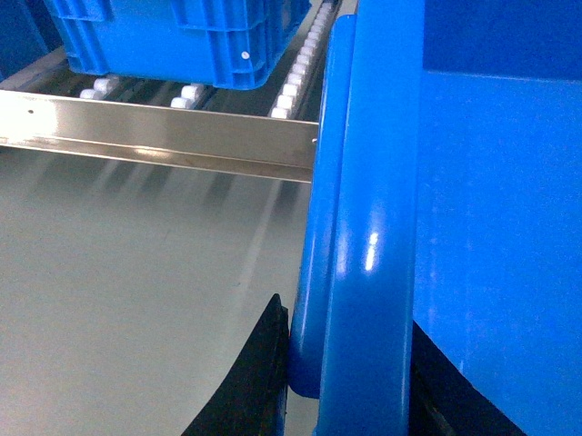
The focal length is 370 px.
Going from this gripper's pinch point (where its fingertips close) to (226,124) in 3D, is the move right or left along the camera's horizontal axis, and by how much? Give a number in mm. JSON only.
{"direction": "left", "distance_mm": 108}

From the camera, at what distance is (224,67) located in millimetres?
520

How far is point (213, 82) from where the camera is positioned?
0.55m

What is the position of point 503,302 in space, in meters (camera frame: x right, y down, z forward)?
(0.121, 0.046, 0.217)

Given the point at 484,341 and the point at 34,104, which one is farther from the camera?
the point at 34,104

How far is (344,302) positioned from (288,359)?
24 millimetres

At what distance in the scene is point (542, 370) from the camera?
0.21 meters

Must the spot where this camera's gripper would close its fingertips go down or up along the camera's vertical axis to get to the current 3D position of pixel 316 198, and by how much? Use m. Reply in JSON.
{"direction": "up", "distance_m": 0.029}

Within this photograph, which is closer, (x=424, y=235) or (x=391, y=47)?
(x=391, y=47)

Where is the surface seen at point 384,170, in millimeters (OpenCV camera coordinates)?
(17, -11, 73)

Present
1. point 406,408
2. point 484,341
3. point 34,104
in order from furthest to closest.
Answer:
point 34,104
point 484,341
point 406,408

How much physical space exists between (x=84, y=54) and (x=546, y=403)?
695mm

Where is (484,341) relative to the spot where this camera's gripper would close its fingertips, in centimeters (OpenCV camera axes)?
(9.9, 4.5, 11.2)

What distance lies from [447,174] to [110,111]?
460 millimetres

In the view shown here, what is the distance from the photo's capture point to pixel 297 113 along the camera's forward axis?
0.55 m

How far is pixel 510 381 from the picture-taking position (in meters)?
0.21

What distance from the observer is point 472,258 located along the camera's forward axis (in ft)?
0.74

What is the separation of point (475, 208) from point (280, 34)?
18.69 inches

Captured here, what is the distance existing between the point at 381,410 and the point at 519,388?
0.19 metres

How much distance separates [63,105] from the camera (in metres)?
0.51

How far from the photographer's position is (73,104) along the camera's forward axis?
1.647 feet

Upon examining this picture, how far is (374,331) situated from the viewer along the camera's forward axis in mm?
66

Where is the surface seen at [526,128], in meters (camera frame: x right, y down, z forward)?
(0.155, -0.066, 0.249)

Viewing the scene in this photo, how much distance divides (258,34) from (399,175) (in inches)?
19.96

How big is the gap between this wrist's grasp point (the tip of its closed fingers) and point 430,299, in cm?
14.2

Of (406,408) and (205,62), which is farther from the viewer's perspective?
(205,62)

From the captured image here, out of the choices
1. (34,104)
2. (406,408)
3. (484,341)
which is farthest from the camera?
(34,104)
